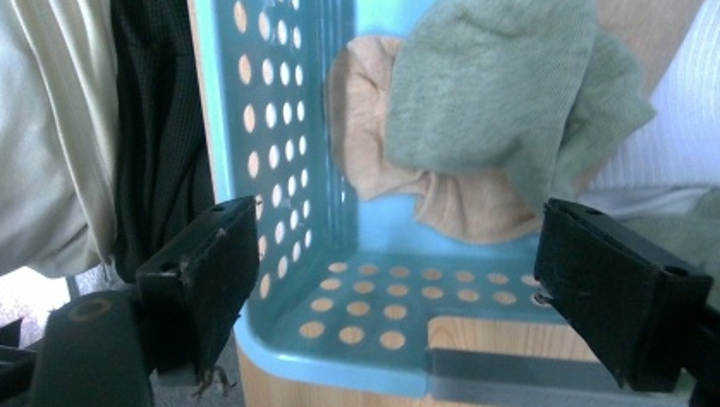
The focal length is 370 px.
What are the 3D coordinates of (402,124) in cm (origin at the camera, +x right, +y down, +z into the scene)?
(1.9, -3.5, 16.6)

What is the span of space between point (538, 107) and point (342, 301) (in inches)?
4.27

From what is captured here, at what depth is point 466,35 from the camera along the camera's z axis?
14.2 cm

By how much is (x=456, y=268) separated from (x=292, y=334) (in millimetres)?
86

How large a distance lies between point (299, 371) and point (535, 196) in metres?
0.113

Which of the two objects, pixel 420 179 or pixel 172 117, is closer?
pixel 420 179

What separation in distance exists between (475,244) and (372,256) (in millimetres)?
52

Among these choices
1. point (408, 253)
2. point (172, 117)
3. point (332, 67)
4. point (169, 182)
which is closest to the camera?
point (332, 67)

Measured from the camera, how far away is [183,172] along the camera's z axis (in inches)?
9.74

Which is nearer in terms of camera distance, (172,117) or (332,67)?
(332,67)

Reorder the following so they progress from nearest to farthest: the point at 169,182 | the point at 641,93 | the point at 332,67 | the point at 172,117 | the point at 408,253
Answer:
the point at 641,93
the point at 332,67
the point at 408,253
the point at 172,117
the point at 169,182

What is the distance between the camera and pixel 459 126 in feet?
0.504

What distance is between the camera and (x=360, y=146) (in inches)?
6.86

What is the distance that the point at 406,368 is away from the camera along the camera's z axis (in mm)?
123

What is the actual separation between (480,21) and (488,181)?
0.069 m

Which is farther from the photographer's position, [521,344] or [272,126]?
[521,344]

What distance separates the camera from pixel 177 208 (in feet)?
0.859

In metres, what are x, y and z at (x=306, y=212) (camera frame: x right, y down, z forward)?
(-0.025, 0.004, 0.177)

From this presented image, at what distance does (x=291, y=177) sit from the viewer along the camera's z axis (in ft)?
0.513

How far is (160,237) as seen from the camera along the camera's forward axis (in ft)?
0.910

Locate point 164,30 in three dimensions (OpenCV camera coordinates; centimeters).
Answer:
(-11.2, -9.9, 21.2)

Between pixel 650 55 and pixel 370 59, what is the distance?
10.2 cm

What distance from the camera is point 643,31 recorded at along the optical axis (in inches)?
4.87
